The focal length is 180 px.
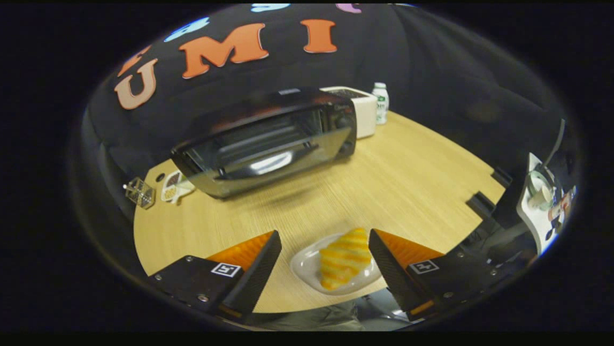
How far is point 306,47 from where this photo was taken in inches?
21.38

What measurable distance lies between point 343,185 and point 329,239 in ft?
0.478

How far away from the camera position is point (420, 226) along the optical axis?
0.261 meters

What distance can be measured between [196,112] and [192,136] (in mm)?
491

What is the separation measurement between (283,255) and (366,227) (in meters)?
0.155

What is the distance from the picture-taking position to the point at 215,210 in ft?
1.191

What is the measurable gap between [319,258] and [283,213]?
0.127 meters

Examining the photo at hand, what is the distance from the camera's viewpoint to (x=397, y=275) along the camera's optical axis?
0.239 ft

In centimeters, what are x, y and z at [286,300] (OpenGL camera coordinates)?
(-3.9, -22.5, -20.0)

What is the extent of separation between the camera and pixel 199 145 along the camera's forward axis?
260 millimetres

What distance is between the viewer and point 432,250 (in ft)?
0.273

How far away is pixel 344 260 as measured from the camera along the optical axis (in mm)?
229

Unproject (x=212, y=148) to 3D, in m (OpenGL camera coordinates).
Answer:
(-0.248, 0.074, -0.407)

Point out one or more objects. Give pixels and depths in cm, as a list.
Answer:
- table (405, 173): 37.2 cm
- food (345, 258): 23.1 cm
- toaster oven (268, 141): 44.1 cm
- plate (305, 266): 24.1 cm

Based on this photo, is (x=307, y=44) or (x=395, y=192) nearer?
(x=395, y=192)

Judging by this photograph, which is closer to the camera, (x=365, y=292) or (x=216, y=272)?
(x=216, y=272)

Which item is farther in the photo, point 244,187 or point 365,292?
point 244,187

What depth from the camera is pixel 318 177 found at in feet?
1.312
